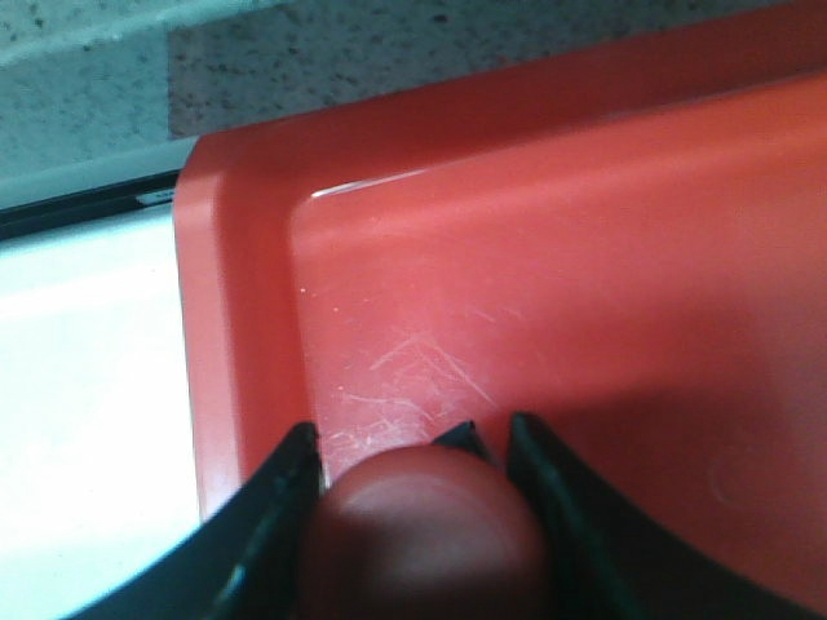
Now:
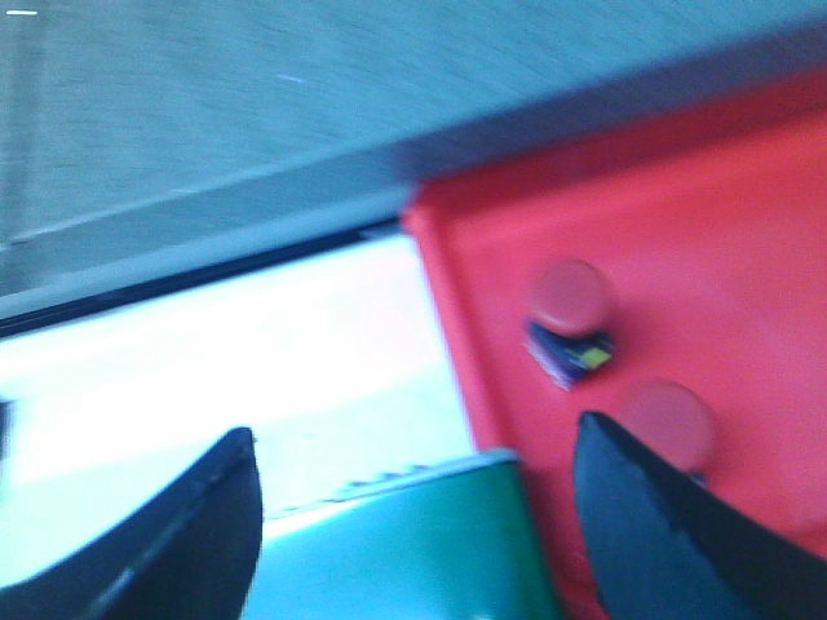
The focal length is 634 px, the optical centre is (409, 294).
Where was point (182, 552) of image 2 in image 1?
on the gripper
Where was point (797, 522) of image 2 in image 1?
out of view
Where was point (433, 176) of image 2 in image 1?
[193, 122]
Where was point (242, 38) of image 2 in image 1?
out of view
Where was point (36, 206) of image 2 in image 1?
out of view
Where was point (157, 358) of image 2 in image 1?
out of view
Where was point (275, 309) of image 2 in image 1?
out of view
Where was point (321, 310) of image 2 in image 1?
[34, 356]
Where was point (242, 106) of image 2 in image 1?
out of view
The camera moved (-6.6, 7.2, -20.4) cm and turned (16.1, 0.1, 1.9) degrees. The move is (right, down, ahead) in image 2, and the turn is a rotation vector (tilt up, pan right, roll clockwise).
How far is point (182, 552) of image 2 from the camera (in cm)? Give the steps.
In image 1: it moves with the camera, so can't triangulate
Depth by eye ≈ 8.1 cm
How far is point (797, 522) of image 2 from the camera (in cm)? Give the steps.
In image 1: out of view, so can't triangulate
Depth by eye ≈ 30.0 cm
